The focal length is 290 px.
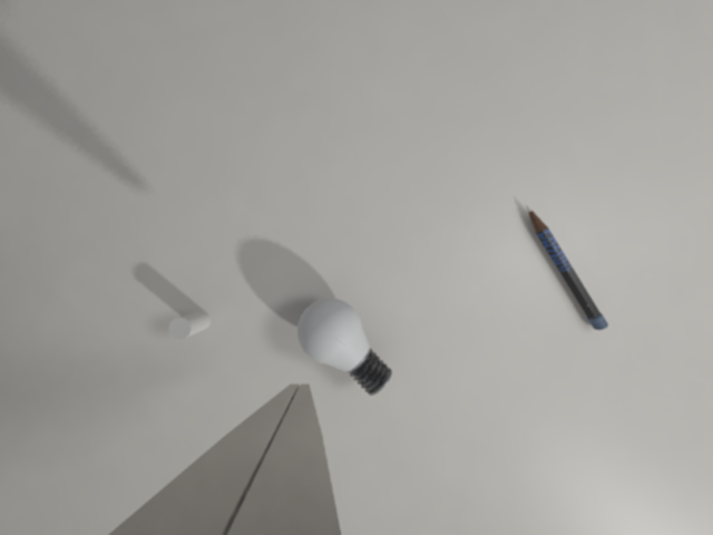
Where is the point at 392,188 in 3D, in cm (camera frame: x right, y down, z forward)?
(3.0, -6.6, 24.4)

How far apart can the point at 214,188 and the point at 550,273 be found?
29.3 centimetres

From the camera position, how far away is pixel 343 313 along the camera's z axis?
0.20m

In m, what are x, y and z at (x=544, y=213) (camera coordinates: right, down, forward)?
(0.161, -0.046, 0.248)

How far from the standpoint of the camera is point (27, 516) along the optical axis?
236mm

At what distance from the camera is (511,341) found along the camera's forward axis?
0.814ft

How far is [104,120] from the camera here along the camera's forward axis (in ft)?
0.77

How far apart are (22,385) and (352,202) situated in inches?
12.09

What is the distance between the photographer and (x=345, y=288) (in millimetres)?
243

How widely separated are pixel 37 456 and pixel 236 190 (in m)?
0.27

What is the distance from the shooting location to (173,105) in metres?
0.24

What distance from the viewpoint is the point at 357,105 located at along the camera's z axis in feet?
0.79

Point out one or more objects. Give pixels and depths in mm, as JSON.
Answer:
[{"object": "pencil", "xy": [567, 272], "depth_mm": 239}, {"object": "bulb", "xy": [341, 343], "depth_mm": 197}]

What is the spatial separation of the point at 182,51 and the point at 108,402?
0.29m

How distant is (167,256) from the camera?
23.8cm
